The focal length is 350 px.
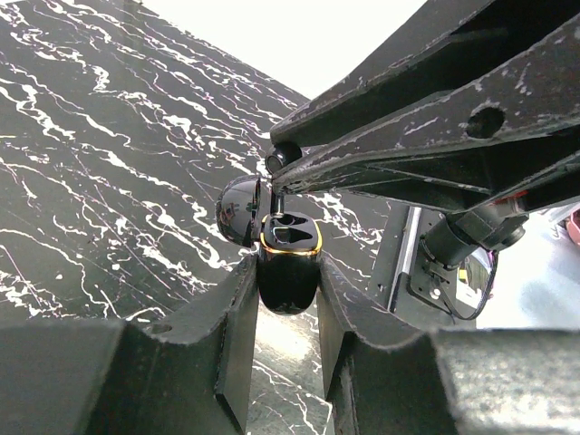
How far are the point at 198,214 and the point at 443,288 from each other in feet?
1.132

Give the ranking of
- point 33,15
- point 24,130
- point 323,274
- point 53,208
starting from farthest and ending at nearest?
point 33,15, point 24,130, point 53,208, point 323,274

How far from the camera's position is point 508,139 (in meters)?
0.083

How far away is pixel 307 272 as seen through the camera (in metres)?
0.124

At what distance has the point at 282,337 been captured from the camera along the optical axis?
14.58 inches

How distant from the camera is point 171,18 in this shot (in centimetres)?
72.2

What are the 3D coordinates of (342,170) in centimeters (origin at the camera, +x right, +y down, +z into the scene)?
(1.8, -1.8, 12.7)

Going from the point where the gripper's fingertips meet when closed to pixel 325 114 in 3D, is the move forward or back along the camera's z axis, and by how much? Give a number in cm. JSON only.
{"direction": "back", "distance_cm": 2.4}

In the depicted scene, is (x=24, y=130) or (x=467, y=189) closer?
(x=467, y=189)

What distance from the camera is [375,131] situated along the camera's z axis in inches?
4.27

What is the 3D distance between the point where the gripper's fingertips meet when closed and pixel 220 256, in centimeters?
26.9

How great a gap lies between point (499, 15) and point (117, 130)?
0.484m

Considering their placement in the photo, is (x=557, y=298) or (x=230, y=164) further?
(x=557, y=298)

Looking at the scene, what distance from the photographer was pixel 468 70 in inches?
4.22

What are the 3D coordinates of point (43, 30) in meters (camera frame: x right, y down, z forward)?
(-0.392, -0.301, 0.552)

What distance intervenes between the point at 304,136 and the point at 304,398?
286mm

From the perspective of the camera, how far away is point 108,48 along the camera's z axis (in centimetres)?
58.1

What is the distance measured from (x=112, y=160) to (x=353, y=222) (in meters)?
0.336

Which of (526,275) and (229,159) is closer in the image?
(229,159)

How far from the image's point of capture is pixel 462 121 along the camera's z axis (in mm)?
90

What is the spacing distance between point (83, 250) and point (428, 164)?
0.349 meters

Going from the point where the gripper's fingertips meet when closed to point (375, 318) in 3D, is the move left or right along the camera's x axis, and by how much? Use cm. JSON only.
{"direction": "right", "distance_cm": 2.2}

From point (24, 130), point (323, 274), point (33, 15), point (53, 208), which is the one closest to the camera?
point (323, 274)

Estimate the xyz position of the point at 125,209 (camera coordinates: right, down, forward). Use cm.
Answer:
(-18.9, -1.3, 40.1)

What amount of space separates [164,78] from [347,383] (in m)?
0.623

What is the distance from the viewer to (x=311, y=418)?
1.082ft

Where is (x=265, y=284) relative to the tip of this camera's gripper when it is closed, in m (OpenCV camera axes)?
(-0.007, 0.003, -0.025)
